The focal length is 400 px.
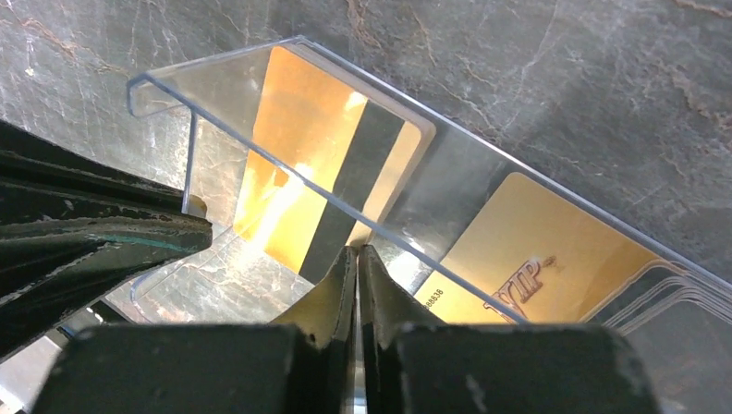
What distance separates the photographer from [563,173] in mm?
119

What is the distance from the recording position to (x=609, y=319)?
0.433 feet

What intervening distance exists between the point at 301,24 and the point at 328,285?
0.085 meters

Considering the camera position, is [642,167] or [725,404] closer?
[642,167]

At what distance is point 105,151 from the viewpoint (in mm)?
208

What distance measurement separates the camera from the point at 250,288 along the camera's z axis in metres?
0.217

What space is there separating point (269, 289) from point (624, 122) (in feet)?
0.562

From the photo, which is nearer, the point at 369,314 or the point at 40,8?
the point at 369,314

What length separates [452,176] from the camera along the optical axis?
134mm

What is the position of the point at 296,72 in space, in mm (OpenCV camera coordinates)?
(-24, -46, 135)

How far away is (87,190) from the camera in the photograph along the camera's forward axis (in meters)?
0.105

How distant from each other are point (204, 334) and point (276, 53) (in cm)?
12.1

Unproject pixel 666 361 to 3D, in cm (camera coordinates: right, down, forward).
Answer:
(10.1, 5.2, 13.4)

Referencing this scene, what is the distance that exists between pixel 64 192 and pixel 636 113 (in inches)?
5.79

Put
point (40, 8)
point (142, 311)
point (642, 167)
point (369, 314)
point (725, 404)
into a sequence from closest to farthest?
1. point (369, 314)
2. point (642, 167)
3. point (725, 404)
4. point (40, 8)
5. point (142, 311)

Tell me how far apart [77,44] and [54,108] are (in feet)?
0.166

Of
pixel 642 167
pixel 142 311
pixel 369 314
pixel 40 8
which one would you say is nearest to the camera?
pixel 369 314

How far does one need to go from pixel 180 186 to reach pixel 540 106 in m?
0.165

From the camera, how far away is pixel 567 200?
0.122 m

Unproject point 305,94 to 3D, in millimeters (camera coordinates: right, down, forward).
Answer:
(-21, -39, 137)

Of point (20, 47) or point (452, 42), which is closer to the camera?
point (452, 42)

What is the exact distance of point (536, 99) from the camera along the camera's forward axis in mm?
112

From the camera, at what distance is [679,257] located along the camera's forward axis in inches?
4.62
